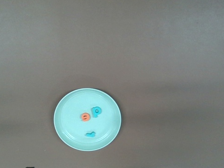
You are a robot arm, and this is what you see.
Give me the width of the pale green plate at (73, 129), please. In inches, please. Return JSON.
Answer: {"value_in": 7.8}
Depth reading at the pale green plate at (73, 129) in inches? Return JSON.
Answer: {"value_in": 21.9}
